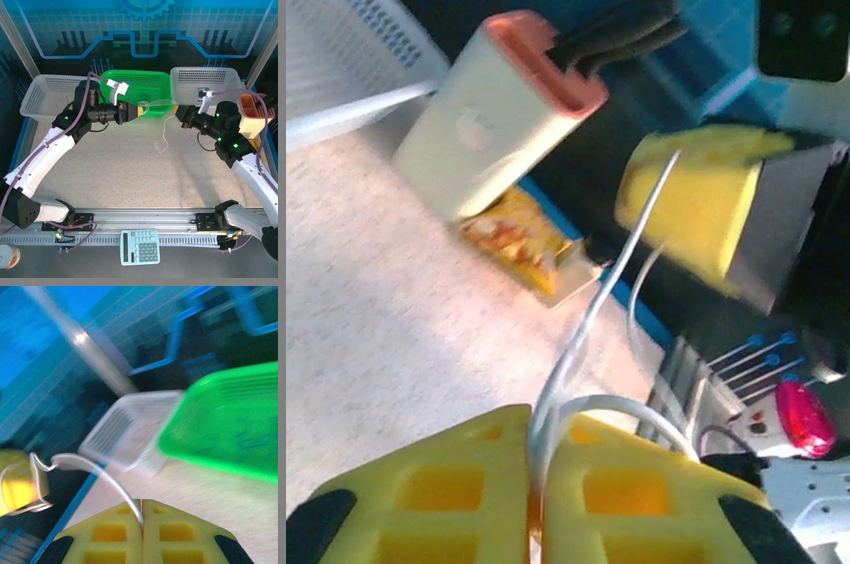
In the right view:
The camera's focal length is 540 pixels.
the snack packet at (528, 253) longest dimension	14.1 centimetres
